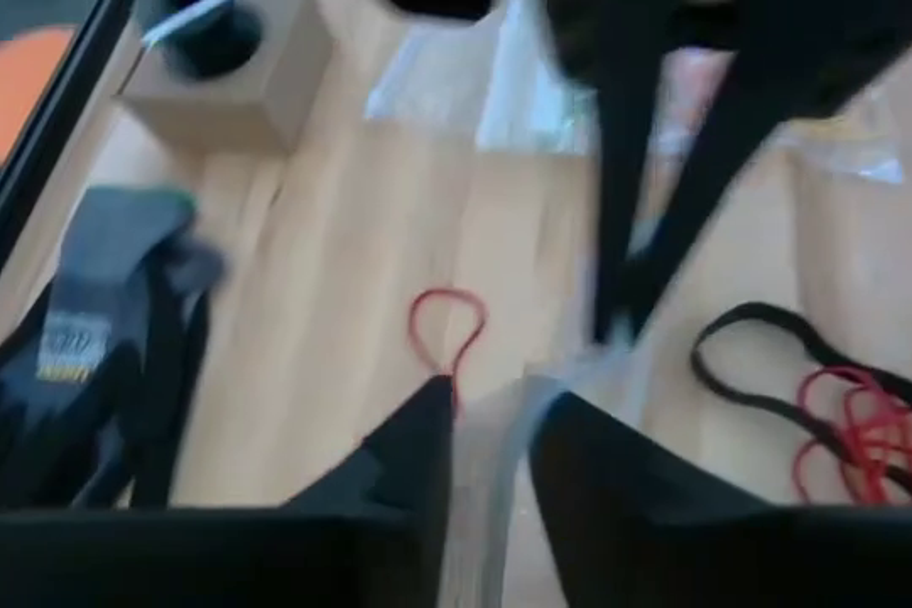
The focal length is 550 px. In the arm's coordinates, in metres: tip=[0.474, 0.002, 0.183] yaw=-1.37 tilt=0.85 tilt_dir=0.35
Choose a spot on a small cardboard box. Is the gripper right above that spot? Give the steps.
Small cardboard box: at (238, 112)
Going straight down, the gripper lands at: (527, 517)
Error right in the picture: about -0.157 m
Error up in the picture: about 0.232 m
Picture right, in the arm's axes = (cos(yaw), sin(yaw)) = (cos(-1.37), sin(-1.37)) = (0.199, -0.980)
Picture up, in the arm's axes = (-sin(yaw), cos(yaw)) = (0.980, 0.199)
Move = error right * picture right + error up * picture up = -0.157 * (0.199, -0.980) + 0.232 * (0.980, 0.199) = (0.196, 0.200) m
Target = tip + move = (0.474, 0.002) + (0.196, 0.200) = (0.670, 0.202) m
Distance to move = sqrt(0.196^2 + 0.200^2) = 0.280 m
Lined up (within 0.02 m)? 0.280 >= 0.02, so no
